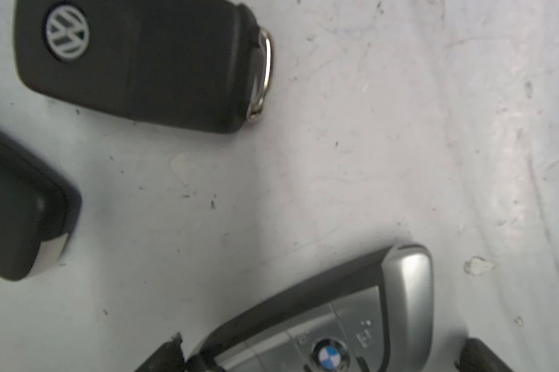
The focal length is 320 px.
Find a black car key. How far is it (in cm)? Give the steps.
Position in the image: (136, 47)
Endpoints: (14, 27), (271, 70)
Apparent size = sqrt((271 - 14)^2 + (70 - 27)^2) = 261 px
True size ≈ 6.6 cm
Distance = focal length * true size / apparent size = 320 * 6.6 / 261 = 8.1 cm
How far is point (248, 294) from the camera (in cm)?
10.0
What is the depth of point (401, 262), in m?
0.08
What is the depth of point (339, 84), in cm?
8.7
